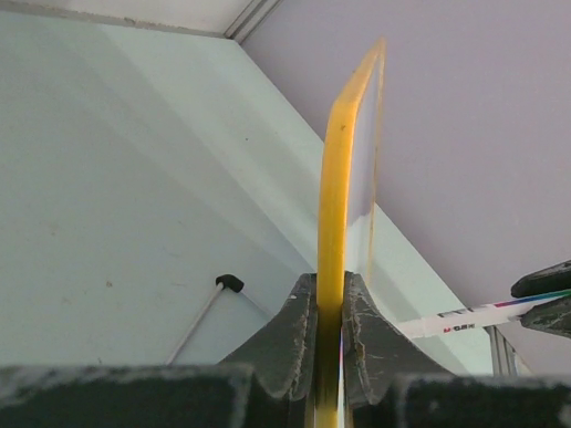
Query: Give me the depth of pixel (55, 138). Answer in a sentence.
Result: From where the picture was taken, pixel (55, 138) is about 38.7cm away.
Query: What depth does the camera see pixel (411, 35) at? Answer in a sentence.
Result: Pixel (411, 35) sits 79.2cm from the camera.
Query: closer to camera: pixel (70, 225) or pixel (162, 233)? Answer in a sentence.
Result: Of pixel (70, 225) and pixel (162, 233), the camera is closer to pixel (70, 225).
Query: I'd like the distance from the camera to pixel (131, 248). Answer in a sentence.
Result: Pixel (131, 248) appears at a camera distance of 36.6cm.
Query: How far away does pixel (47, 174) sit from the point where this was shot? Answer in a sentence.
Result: From the look of it, pixel (47, 174) is 35.7cm from the camera.
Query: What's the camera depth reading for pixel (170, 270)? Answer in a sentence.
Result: The estimated depth of pixel (170, 270) from the camera is 37.8cm.
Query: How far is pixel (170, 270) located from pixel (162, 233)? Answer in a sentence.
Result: Going straight from pixel (170, 270) to pixel (162, 233) covers 3.7cm.
